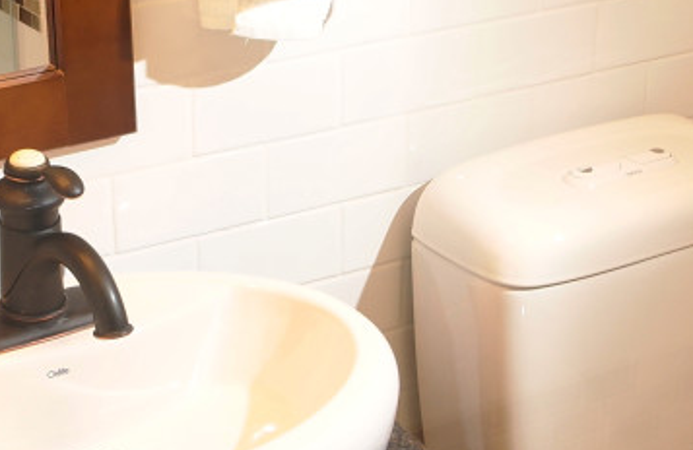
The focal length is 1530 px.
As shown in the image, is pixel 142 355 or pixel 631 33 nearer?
pixel 142 355

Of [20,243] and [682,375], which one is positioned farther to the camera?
[682,375]

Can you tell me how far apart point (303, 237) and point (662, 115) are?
0.49 meters

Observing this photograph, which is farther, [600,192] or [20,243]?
[600,192]

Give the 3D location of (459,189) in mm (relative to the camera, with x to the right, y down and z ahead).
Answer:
(123, -39, 1697)

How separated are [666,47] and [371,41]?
1.43ft

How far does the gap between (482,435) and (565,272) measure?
0.71ft

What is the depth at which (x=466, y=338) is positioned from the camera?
66.3 inches

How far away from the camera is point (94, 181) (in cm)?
154

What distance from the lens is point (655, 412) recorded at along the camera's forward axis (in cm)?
177

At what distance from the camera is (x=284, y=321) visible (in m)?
1.46

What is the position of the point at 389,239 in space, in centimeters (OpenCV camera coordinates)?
(5, 2, 178)

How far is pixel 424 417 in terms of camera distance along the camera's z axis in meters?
1.81

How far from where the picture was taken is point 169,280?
149cm

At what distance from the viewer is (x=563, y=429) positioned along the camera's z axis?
170 cm

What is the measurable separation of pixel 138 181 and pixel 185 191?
0.19ft

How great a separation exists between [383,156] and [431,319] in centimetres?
19

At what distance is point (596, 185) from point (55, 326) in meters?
0.64

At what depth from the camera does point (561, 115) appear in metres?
1.87

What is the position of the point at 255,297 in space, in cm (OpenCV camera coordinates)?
(-9, 7, 148)

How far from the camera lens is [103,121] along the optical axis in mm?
1490
